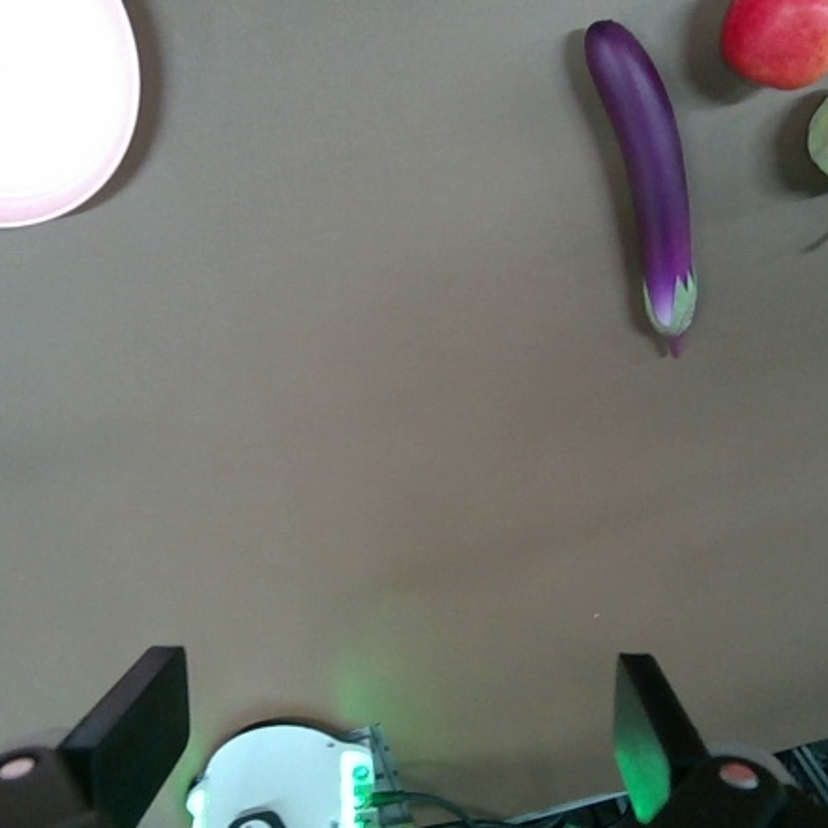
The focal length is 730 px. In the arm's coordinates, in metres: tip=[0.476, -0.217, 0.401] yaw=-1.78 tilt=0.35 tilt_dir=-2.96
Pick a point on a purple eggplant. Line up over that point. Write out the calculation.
Purple eggplant: pixel (649, 167)
Spot straight below the gripper: (358, 288)
Gap right in the picture: about 0.204 m
Gap up in the picture: about 0.083 m
Picture right, in the arm's axes = (cos(yaw), sin(yaw)) = (cos(-1.78), sin(-1.78)) = (-0.208, -0.978)
Picture up, in the arm's axes = (-sin(yaw), cos(yaw)) = (0.978, -0.208)
Move = gap right * picture right + gap up * picture up = 0.204 * (-0.208, -0.978) + 0.083 * (0.978, -0.208) = (0.039, -0.217) m
Goal = tip + move = (0.476, -0.217) + (0.039, -0.217) = (0.515, -0.434) m
Distance to move = sqrt(0.039^2 + (-0.217)^2) = 0.220 m
Lined up to begin with (within 0.02 m)? 0.220 >= 0.02, so no
